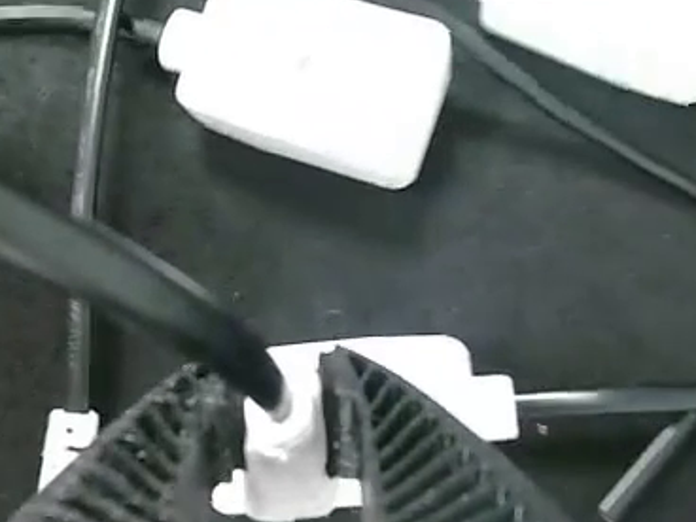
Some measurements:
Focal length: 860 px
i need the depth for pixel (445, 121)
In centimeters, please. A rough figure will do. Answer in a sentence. It's about 18 cm away.
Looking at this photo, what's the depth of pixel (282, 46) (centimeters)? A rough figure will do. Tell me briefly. Close to 16 cm.
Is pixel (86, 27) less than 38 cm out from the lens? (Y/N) Y.
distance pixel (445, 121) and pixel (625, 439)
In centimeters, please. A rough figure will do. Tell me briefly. Estimated: 7 cm.
